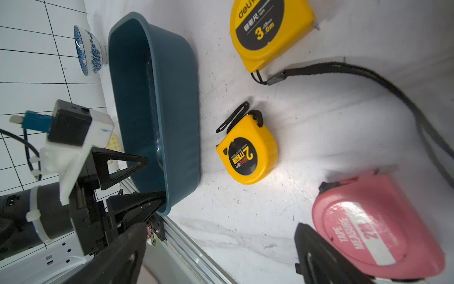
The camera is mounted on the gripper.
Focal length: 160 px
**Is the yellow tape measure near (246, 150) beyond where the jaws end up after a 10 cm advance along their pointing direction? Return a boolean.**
false

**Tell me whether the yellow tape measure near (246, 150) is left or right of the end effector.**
right

